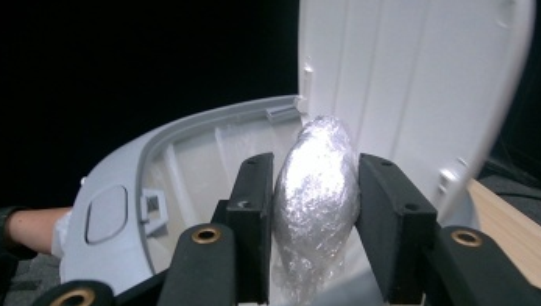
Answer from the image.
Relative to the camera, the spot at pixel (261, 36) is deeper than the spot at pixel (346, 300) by 957 mm.
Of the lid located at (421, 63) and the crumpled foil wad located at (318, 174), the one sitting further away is the lid.
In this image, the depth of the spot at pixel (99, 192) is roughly 195 mm.
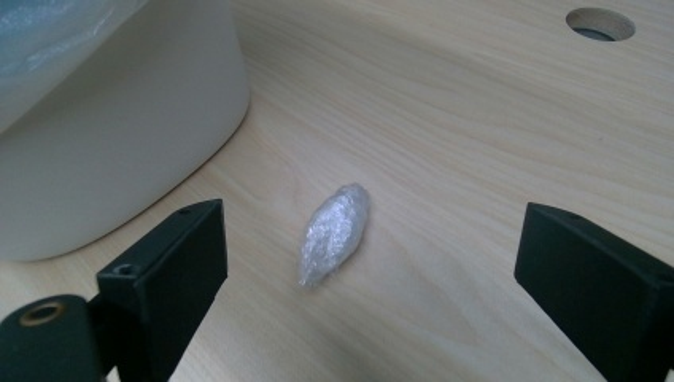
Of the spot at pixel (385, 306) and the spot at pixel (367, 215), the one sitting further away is the spot at pixel (367, 215).
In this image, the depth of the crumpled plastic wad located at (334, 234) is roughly 164 mm.
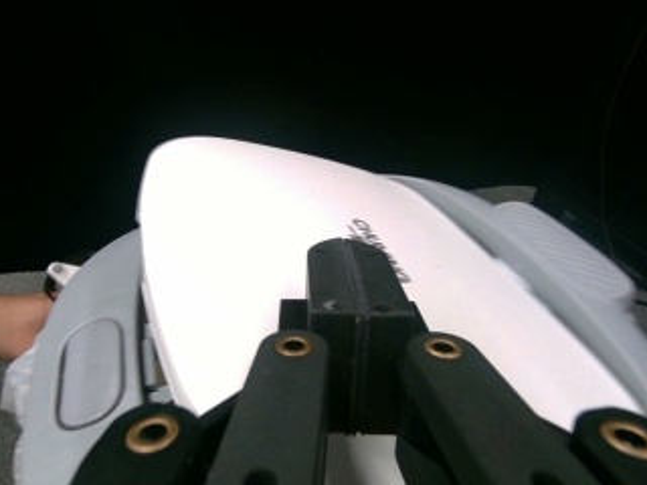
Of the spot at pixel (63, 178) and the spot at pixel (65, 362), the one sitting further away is the spot at pixel (63, 178).
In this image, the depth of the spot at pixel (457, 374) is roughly 66 mm.
